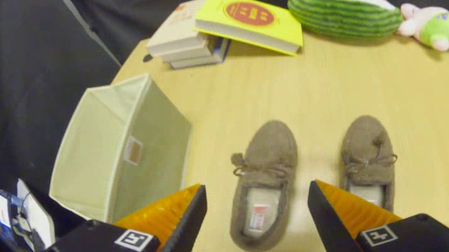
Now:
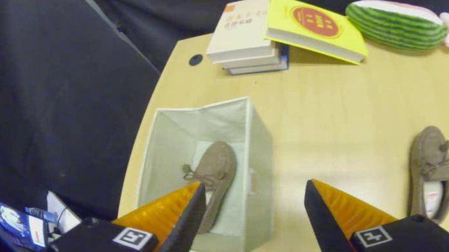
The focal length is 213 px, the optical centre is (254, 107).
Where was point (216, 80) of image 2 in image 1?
[159, 74]
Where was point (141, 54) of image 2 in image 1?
[109, 52]
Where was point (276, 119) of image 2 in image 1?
[199, 110]
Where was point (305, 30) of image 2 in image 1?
[235, 21]
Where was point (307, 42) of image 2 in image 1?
[236, 32]
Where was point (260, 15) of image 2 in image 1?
[198, 11]
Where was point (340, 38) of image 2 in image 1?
[273, 28]
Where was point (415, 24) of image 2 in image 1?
[354, 8]
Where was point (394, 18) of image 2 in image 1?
[330, 3]
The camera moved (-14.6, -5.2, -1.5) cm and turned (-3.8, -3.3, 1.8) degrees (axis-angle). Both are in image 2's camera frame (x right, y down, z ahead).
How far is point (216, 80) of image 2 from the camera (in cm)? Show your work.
Same point in image 1: (159, 74)
Lens distortion: too large to triangulate
Depth: about 62.2 cm
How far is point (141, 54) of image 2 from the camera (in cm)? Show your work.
Same point in image 1: (109, 52)
Lens distortion: too large to triangulate
Depth: about 93.6 cm
